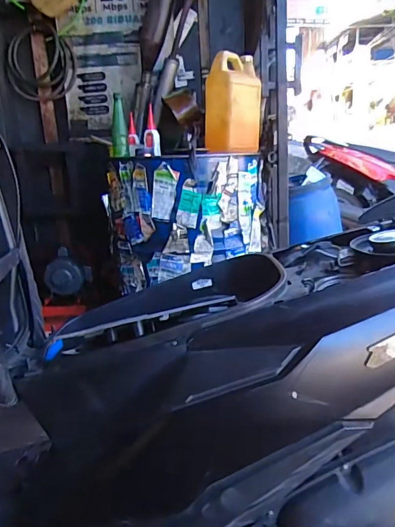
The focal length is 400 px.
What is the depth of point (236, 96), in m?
1.28
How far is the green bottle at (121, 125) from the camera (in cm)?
135.4
